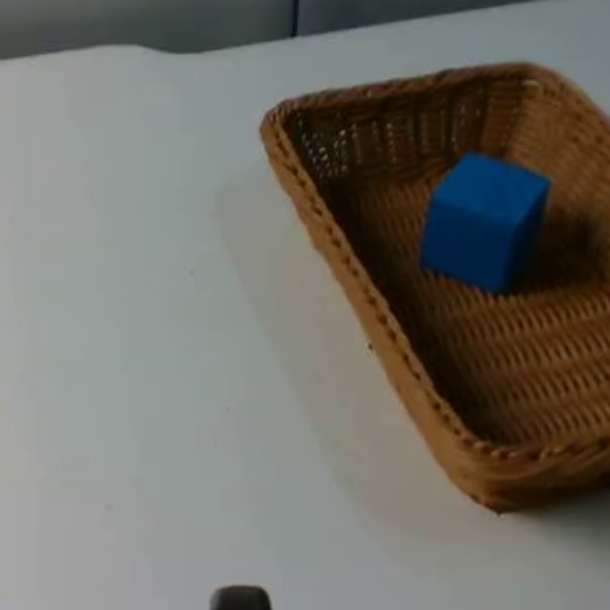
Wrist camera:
i wonder if the cube is wider than 1 inch
Return a boolean. -> true
Guess how far the cube is from the lens. [inches] A rough figure will do. -> 22 inches
How far would I have to move to get from the basket seen at (341, 265) to the cube seen at (485, 222) in a straight line, in inches? A rough figure will do. -> 4 inches
